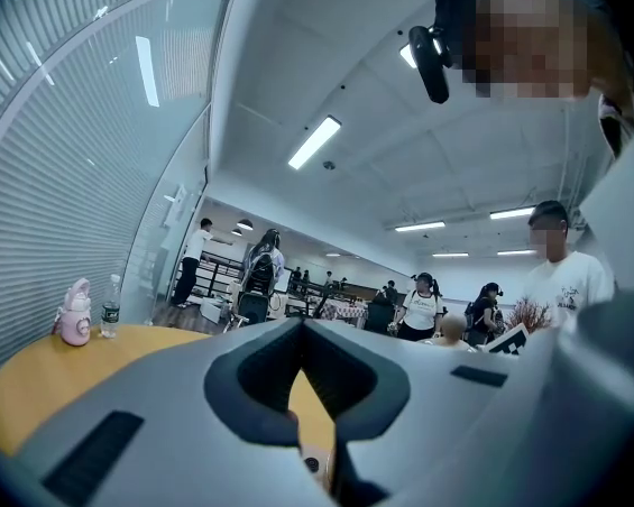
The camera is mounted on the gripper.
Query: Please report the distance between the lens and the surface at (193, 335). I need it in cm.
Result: 66.1 centimetres
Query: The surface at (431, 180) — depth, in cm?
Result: 314.8 centimetres
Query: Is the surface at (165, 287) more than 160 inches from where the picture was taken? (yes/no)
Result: no
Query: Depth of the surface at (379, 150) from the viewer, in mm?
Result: 2847 millimetres
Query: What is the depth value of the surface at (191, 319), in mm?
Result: 2181 millimetres
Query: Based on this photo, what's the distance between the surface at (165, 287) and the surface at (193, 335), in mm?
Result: 2443 millimetres
